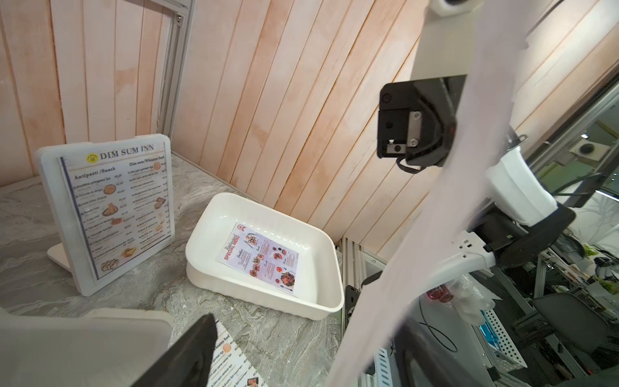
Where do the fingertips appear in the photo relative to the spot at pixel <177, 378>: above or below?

Above

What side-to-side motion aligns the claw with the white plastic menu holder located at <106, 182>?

Left: 27.6 cm

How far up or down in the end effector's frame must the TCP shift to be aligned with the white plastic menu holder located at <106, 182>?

Down: 3.0 cm

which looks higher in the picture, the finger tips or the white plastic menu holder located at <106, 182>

The white plastic menu holder located at <106, 182>

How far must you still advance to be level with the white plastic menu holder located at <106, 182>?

21.8 cm

